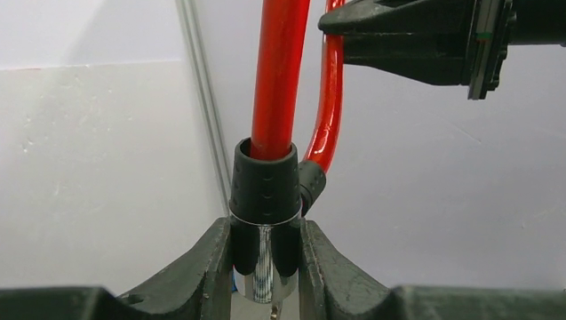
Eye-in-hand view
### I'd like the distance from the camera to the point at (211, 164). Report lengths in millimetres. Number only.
968

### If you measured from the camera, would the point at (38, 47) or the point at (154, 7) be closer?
point at (38, 47)

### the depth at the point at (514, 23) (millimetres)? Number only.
204

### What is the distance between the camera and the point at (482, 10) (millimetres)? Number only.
189

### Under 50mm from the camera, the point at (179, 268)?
No

